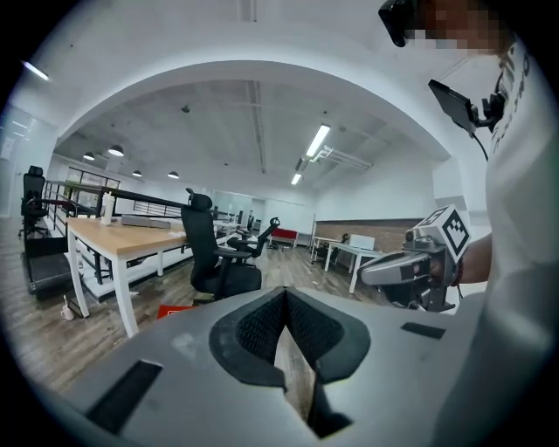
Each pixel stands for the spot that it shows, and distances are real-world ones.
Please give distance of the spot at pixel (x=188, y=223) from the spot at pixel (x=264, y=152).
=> Roughly 436.6 cm in a straight line.
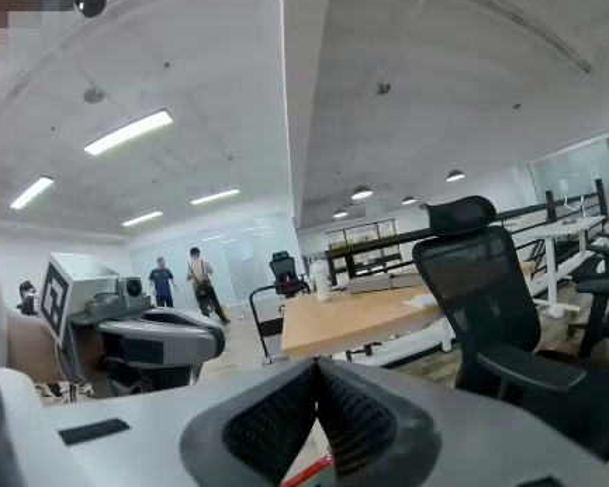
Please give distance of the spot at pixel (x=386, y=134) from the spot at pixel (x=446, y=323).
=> Roughly 468.9 cm in a straight line.
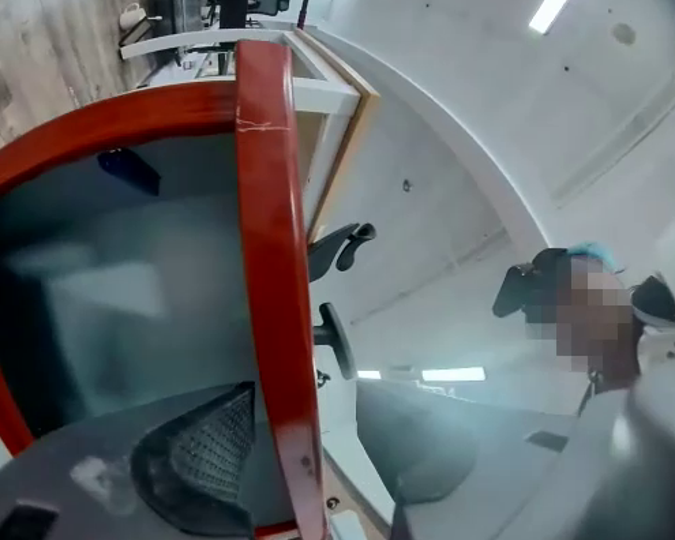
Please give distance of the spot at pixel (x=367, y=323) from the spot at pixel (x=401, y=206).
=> Roughly 325.8 cm in a straight line.
